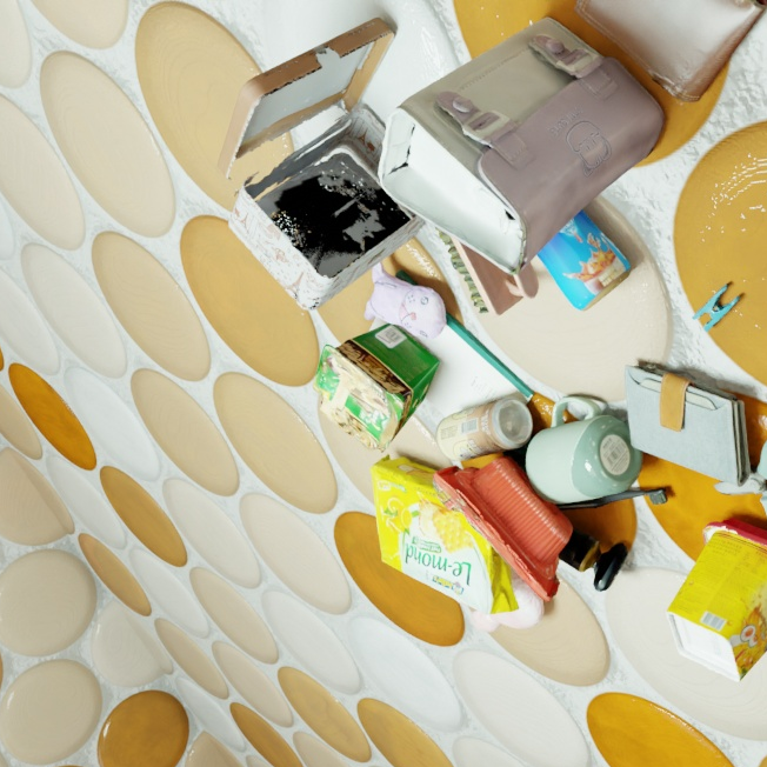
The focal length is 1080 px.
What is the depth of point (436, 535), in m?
1.365
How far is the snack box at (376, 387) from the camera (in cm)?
125.5
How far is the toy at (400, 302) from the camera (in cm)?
119.8
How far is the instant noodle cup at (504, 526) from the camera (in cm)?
120.0
